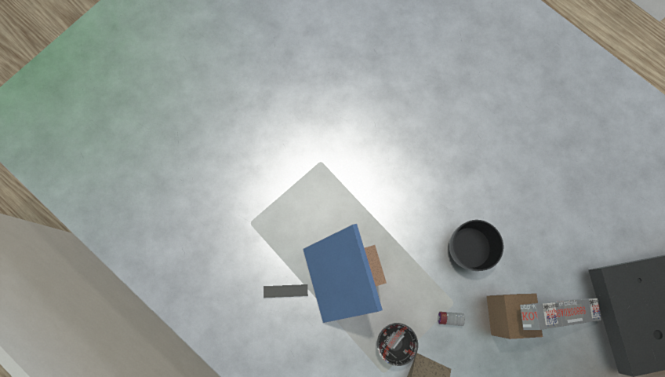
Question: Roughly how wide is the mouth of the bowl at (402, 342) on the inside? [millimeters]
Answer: approx. 77mm

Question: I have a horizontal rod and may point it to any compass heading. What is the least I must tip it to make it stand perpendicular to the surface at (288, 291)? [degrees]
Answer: approx. 90 degrees

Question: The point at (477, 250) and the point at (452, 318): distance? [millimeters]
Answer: approx. 159mm

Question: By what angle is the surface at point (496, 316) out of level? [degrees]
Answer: approx. 90 degrees

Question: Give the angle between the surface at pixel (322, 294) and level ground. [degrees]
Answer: approx. 61 degrees

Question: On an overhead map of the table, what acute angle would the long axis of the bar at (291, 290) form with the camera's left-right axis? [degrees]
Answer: approx. 2 degrees

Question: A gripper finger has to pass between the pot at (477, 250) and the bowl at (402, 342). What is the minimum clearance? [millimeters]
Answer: approx. 166mm

